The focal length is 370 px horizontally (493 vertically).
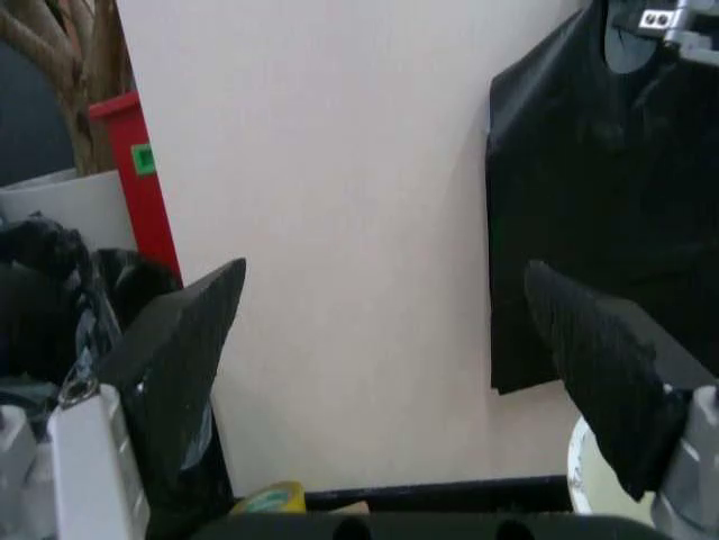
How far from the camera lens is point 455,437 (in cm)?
59.0

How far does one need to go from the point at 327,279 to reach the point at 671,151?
43.6cm

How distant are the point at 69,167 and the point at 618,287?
4.004 ft

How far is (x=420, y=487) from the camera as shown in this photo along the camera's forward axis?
621mm

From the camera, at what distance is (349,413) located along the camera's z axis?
0.593 metres

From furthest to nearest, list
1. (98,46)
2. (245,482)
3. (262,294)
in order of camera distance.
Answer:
(98,46) → (245,482) → (262,294)

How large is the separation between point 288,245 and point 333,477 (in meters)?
0.319

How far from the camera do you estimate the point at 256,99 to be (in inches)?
18.78

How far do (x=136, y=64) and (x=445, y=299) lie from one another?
1.592 feet

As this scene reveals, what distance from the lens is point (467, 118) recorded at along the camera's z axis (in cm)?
46.3

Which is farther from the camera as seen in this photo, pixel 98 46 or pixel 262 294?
pixel 98 46

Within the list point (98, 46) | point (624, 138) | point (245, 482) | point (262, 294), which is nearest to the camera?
point (624, 138)

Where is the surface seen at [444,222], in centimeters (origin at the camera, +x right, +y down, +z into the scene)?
(11.8, -5.1, 50.0)

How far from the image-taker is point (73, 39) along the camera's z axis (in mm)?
814

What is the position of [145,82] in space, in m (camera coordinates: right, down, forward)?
(-0.286, -0.189, 0.481)

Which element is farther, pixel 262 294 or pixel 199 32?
pixel 262 294

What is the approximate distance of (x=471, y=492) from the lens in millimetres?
612

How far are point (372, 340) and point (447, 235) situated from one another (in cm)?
16.3

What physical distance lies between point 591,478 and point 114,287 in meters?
0.721

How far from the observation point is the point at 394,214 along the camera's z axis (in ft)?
1.651

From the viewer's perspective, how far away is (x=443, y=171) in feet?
1.584

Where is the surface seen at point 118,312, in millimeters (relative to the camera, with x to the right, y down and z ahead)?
(-390, 50, 583)

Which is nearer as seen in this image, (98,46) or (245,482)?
(245,482)
